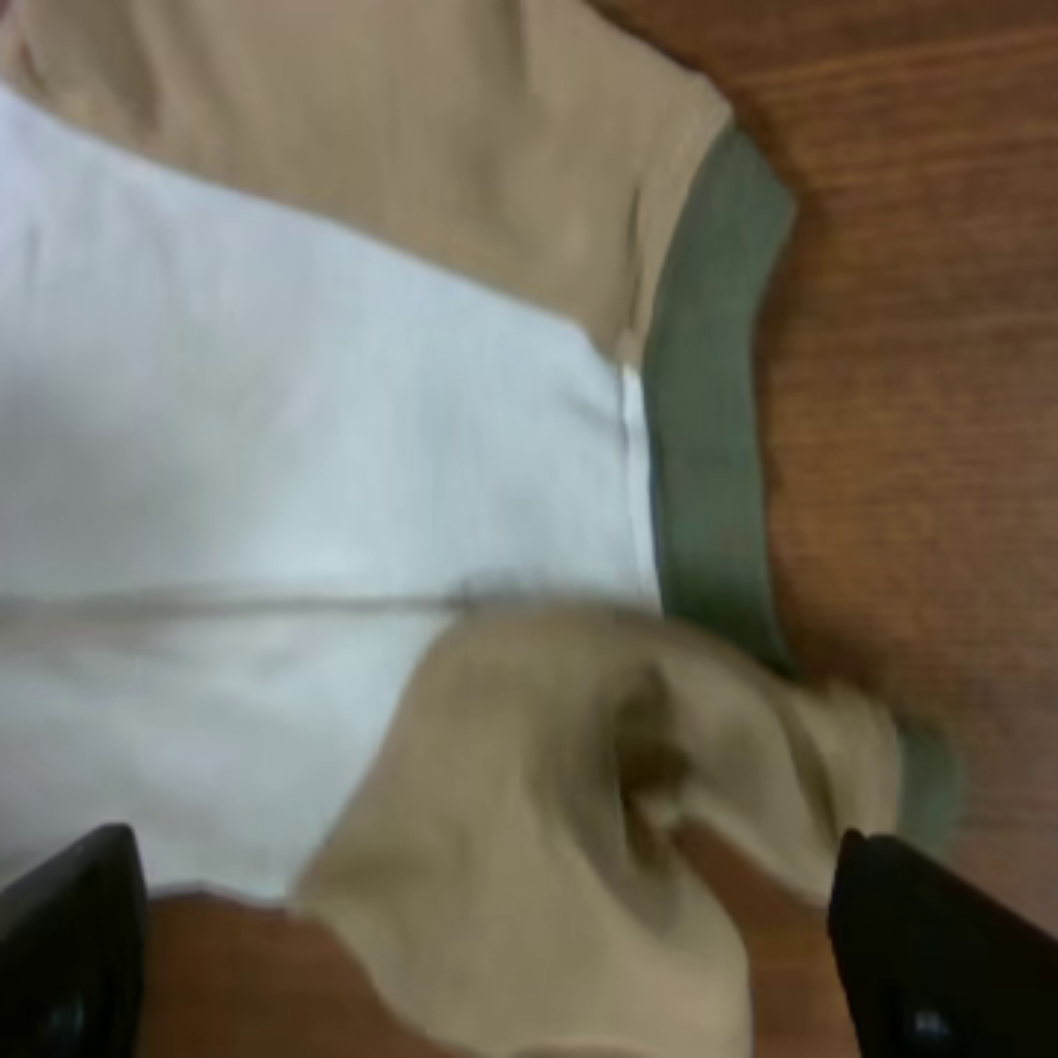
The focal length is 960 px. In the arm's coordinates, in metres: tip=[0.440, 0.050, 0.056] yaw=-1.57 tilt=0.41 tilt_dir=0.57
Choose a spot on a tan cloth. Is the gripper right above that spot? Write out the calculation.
Tan cloth: pixel (595, 730)
Where the gripper would land: (591, 722)
Gap right in the image ~ 0.000 m
Gap up in the image ~ -0.002 m
Image right, in the arm's axes = (cos(yaw), sin(yaw)) = (cos(-1.57), sin(-1.57)) = (0.001, -1.000)
Image up, in the arm's axes = (-sin(yaw), cos(yaw)) = (1.000, 0.001)
Move = gap right * image right + gap up * image up = 0.000 * (0.001, -1.000) + (-0.002) * (1.000, 0.001) = (-0.002, 0.000) m
Target = tip + move = (0.440, 0.050) + (-0.002, 0.000) = (0.438, 0.050) m
Distance to move = sqrt((-0.002)**2 + 0.000**2) = 0.002 m
Lined up (within 0.02 m)? 0.002 < 0.02, so yes
